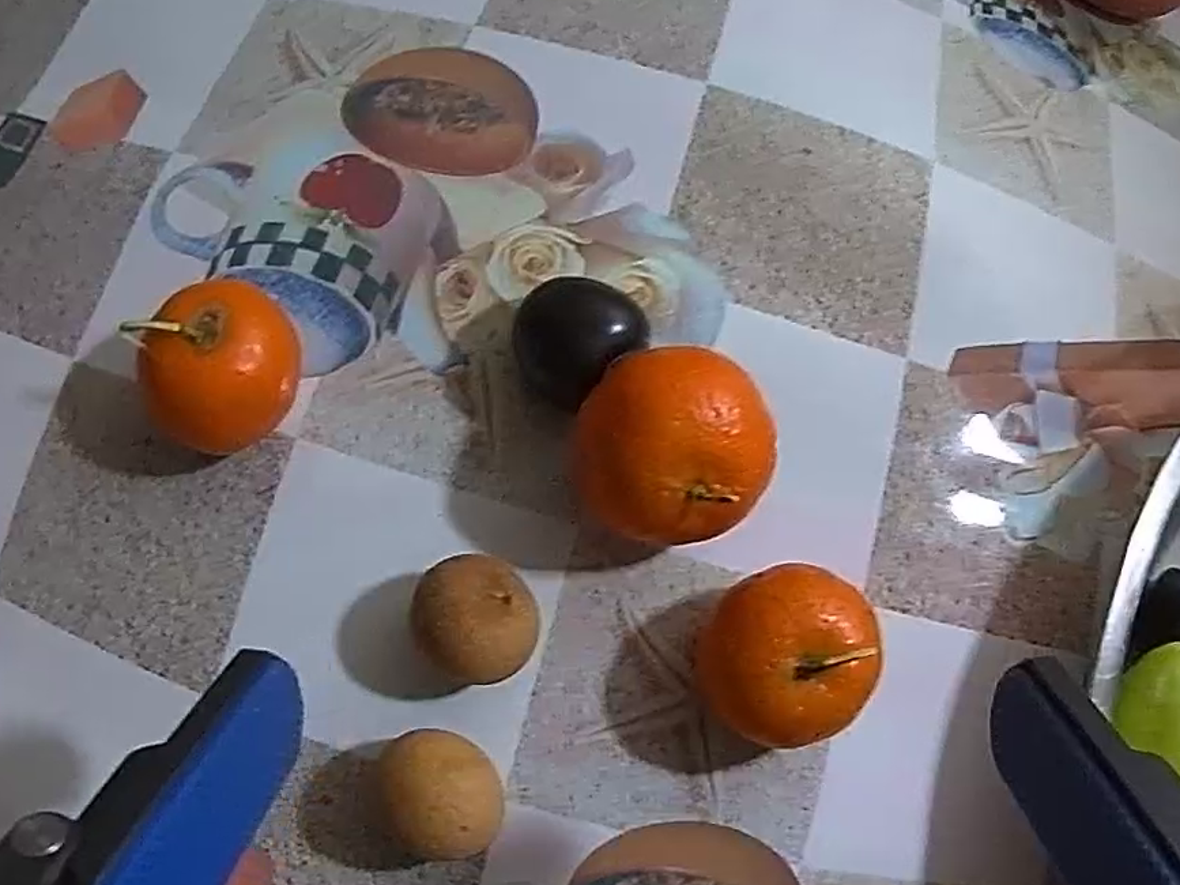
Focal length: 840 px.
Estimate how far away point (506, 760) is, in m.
0.16
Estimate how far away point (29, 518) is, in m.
0.16
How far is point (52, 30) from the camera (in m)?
0.20
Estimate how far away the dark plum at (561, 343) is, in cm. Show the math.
True span: about 2.7 cm
Endpoints: (523, 379), (619, 290)
Span in the image = sqrt((619 - 523)^2 + (379 - 290)^2) = 131 px
Depth = focal length * true span / span in the image = 840 * 2.7 / 131 = 17.3 cm
